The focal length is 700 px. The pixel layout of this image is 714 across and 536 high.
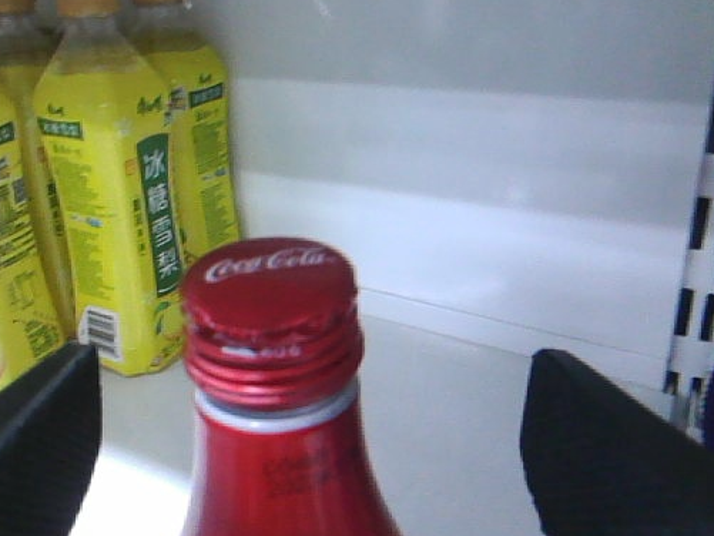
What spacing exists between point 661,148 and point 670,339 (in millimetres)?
105

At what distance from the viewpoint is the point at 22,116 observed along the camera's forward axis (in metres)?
0.357

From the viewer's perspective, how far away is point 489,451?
0.352 meters

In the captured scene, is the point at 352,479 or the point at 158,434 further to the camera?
the point at 158,434

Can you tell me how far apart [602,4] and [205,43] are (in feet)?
0.736

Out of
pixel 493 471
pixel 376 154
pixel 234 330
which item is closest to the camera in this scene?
pixel 234 330

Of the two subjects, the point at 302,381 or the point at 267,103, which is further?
the point at 267,103

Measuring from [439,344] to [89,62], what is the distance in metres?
0.256

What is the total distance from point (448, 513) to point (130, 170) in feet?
0.741

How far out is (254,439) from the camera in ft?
0.343

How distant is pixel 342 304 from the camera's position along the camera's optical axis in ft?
0.334

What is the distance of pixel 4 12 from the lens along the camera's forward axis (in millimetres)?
362

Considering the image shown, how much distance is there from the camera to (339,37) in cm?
39.4

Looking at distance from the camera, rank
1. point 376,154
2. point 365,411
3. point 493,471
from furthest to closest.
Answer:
point 376,154 > point 365,411 > point 493,471

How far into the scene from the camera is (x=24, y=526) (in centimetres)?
8.2

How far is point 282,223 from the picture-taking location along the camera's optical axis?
18.45 inches

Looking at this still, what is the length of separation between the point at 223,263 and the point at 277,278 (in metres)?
0.011

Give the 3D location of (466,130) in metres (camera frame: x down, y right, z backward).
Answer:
(-0.075, 0.060, -0.384)

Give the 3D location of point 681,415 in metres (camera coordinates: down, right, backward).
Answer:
(0.075, 0.165, -0.377)

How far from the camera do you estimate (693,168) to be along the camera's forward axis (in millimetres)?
340

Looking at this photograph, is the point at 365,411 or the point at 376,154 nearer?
the point at 365,411

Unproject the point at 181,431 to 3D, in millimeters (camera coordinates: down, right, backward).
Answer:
(84, -91, -365)

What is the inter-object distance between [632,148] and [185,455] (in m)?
0.265
